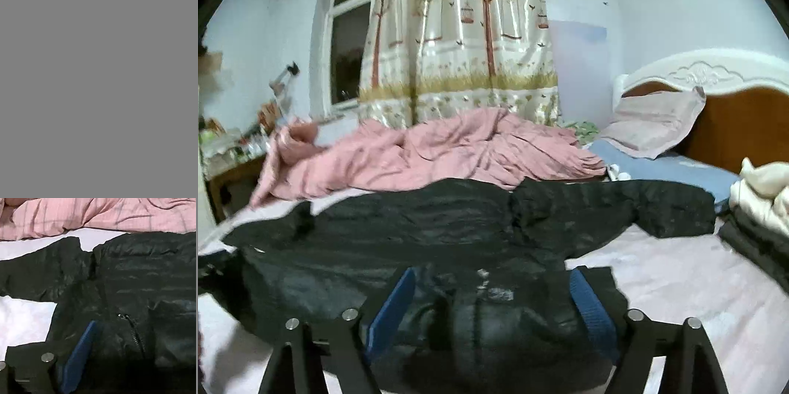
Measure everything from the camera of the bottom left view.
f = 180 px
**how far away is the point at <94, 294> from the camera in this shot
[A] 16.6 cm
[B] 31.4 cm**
B

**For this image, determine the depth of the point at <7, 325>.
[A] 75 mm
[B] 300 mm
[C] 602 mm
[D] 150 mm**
B

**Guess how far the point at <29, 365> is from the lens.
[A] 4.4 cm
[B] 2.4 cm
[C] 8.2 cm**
C

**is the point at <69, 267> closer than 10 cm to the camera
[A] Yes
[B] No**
B

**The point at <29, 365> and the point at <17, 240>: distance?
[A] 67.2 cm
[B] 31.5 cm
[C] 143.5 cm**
A

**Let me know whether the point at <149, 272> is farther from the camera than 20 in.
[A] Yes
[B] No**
B

